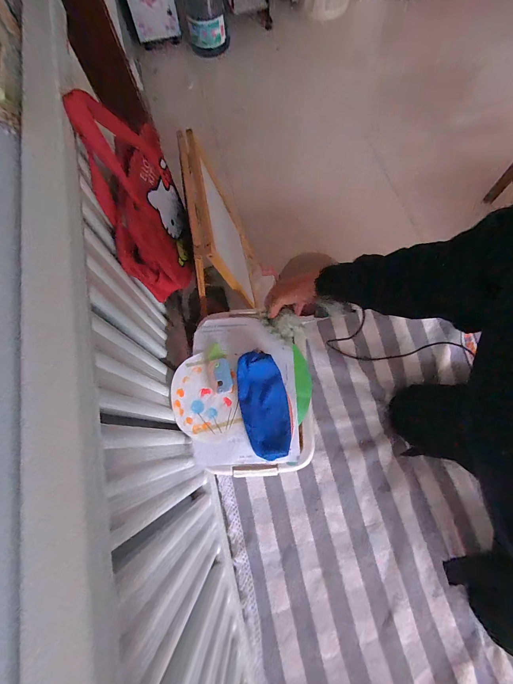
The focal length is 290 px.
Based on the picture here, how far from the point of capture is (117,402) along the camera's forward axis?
1.151 ft

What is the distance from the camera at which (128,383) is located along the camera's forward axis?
0.40m

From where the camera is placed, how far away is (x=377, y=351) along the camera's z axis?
79.0 cm

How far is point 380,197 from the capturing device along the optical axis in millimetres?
1878

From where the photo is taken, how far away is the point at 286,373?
1.898ft

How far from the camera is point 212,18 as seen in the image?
1.54 meters

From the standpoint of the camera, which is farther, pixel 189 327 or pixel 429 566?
pixel 189 327

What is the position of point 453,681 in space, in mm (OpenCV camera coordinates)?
(401, 693, 591)

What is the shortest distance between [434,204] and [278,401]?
1.84 meters

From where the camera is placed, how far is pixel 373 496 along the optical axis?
27.46 inches

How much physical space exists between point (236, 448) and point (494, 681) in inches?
27.17

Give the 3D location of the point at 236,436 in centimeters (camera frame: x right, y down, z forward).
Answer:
(-3.9, 18.6, 56.7)

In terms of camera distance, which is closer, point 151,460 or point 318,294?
point 151,460

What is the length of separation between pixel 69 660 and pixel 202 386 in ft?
1.37

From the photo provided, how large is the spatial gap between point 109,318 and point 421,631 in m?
0.88

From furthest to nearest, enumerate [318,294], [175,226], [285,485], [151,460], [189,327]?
[189,327] > [285,485] > [175,226] > [318,294] > [151,460]

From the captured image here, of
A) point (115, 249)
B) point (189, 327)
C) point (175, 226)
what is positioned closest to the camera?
point (115, 249)

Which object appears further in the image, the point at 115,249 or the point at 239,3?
the point at 239,3

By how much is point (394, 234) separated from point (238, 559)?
82.96 inches

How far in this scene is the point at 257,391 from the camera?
56.4cm

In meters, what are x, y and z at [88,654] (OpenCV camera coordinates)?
(-0.112, 0.208, 0.193)

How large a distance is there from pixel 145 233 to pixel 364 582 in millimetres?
853

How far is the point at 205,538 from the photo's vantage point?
1.884 ft
